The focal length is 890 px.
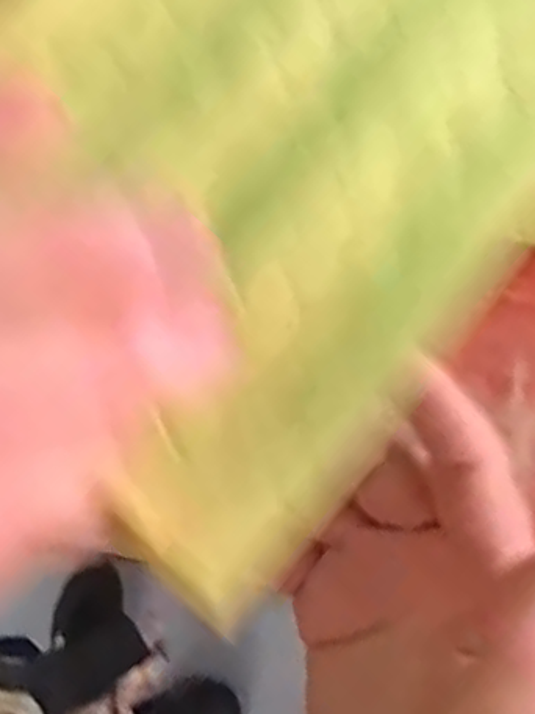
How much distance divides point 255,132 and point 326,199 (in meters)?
0.021

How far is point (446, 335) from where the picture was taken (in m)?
0.169

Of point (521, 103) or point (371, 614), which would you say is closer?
point (521, 103)

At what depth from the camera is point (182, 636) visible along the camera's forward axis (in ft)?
3.850

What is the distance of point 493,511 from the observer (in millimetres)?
253

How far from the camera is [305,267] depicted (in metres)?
0.170

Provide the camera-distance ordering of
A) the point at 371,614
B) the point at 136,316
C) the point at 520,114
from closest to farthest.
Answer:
the point at 136,316 → the point at 520,114 → the point at 371,614

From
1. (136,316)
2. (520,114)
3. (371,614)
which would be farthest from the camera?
(371,614)

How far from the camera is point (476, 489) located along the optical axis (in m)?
0.252

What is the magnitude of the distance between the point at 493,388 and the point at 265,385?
0.362 meters

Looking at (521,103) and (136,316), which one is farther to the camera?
(521,103)

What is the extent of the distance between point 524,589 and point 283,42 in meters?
0.135

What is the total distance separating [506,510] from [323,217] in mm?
120

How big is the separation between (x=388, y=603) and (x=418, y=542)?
24mm

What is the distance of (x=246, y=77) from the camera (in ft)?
0.602

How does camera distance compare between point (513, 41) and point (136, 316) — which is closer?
point (136, 316)

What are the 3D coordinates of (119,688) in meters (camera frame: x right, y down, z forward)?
(-0.088, 0.195, 0.553)

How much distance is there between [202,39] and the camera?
0.185 meters

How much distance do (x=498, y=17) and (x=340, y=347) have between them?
0.263 ft

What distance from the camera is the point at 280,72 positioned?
184mm

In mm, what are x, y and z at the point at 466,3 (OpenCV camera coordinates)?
(43, -76, 185)

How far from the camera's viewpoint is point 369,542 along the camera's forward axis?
0.280 meters

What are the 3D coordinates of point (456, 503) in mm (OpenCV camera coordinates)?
(52, 40, 254)
